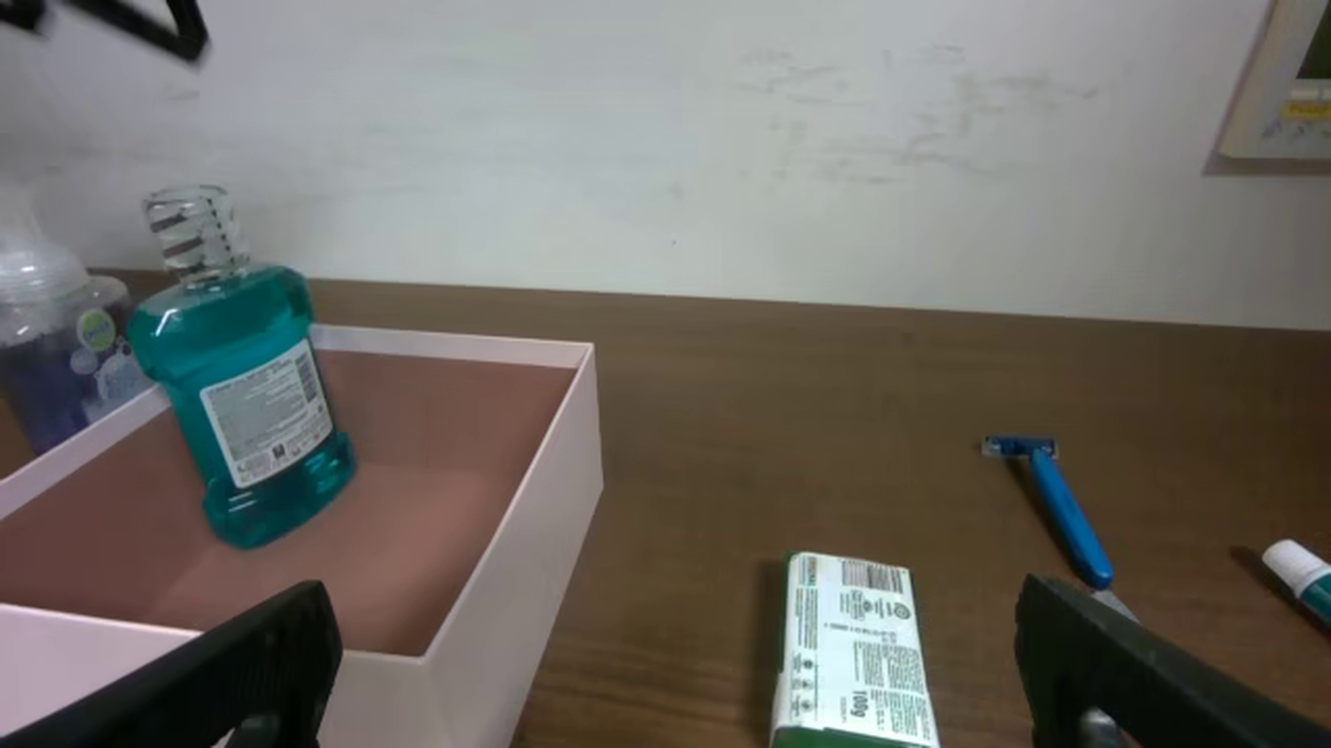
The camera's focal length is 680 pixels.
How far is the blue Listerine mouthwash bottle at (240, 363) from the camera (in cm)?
33.1
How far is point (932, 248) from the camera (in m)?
0.591
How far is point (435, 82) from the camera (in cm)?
57.6
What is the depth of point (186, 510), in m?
0.331
